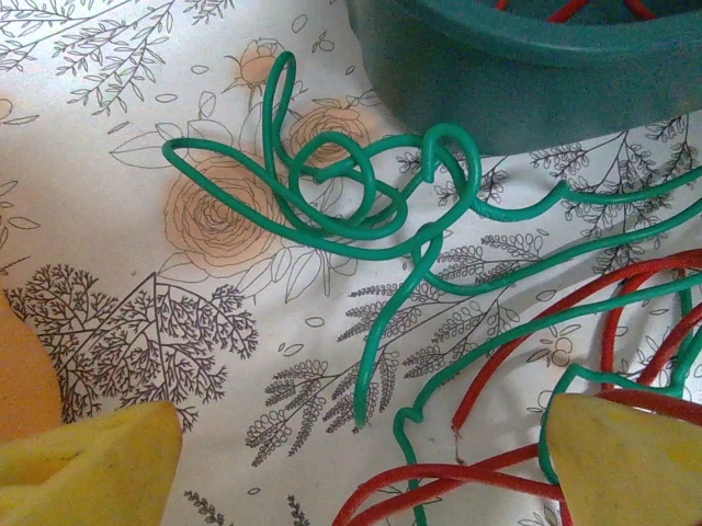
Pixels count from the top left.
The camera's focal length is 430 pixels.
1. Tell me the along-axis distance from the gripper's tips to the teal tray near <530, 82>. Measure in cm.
Approx. 2.7 centimeters
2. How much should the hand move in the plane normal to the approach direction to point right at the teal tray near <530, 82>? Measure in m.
Right 0.035 meters, up 0.067 meters
